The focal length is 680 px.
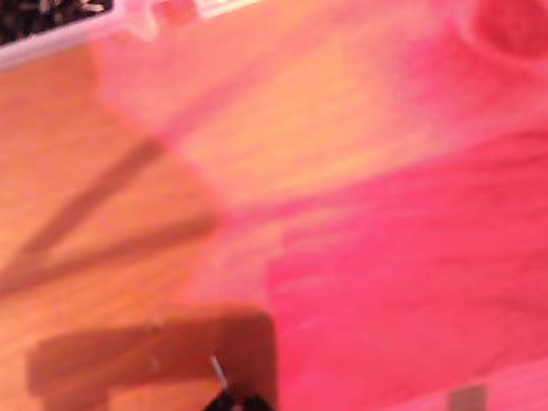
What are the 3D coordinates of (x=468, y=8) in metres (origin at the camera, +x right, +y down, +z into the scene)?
(0.033, -0.033, 0.124)

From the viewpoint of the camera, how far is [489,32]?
0.12 meters

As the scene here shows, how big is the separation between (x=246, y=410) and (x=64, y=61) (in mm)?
68

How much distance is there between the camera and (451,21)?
0.406 ft

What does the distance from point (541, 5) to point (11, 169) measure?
94 millimetres

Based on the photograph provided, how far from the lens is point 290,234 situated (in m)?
0.12

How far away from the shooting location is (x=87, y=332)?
121mm

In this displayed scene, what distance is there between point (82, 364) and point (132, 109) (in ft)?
0.15

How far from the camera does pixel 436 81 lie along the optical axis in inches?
4.93

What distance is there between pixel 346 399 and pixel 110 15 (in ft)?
0.27

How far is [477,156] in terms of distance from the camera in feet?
0.42

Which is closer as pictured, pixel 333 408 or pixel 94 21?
pixel 94 21

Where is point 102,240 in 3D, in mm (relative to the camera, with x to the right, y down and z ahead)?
(-30, 6, 118)

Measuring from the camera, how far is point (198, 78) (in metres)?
0.12

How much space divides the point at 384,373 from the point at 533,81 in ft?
0.20

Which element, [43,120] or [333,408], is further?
[333,408]

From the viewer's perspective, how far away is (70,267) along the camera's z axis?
0.388 ft

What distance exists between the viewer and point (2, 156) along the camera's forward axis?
0.11 m

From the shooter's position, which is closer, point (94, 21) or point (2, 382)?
point (94, 21)

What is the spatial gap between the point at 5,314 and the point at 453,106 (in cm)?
8.7

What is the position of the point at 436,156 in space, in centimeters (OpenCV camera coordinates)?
(2.9, -0.8, 12.8)
